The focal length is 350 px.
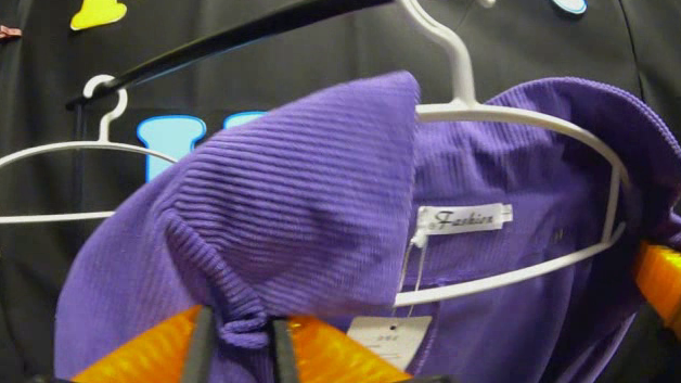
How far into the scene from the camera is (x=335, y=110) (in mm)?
126

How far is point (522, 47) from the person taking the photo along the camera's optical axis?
0.70 m

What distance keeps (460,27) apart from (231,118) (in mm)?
578

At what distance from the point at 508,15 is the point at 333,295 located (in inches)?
34.80

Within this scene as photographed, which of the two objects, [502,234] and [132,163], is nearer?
[502,234]

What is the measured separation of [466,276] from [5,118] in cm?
106.3

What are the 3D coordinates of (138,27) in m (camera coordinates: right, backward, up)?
(-0.461, -0.629, 0.442)

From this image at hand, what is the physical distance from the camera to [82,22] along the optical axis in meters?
0.60

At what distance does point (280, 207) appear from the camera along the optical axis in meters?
0.12

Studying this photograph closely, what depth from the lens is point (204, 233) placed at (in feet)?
0.38

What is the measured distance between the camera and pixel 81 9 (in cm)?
59.9

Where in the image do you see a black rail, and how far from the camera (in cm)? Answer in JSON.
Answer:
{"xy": [307, 20], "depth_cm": 18.4}

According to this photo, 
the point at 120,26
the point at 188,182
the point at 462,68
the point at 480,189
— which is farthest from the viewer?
the point at 120,26

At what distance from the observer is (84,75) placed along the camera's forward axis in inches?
24.65

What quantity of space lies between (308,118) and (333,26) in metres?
0.67

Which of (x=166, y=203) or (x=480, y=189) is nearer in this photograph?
(x=166, y=203)

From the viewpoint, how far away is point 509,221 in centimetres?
19.0

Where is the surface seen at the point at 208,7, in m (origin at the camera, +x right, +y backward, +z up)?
(-0.280, -0.645, 0.480)

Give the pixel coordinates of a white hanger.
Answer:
(524, 125)

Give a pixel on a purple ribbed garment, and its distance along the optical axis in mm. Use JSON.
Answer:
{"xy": [295, 204], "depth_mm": 116}
